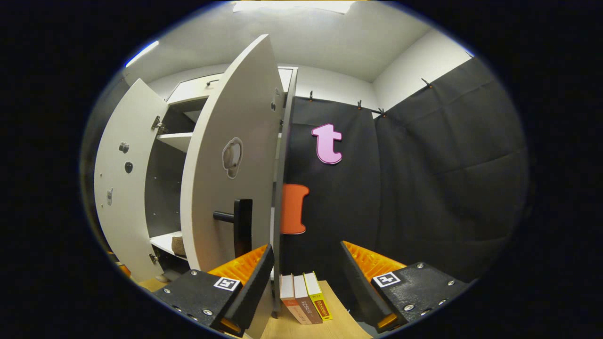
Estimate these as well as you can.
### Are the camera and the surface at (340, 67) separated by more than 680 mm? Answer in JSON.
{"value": true}

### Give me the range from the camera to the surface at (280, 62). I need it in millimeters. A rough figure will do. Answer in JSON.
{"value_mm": 1374}

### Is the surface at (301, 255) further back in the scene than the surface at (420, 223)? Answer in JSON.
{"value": true}

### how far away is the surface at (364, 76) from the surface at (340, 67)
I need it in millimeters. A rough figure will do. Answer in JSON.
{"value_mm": 347}

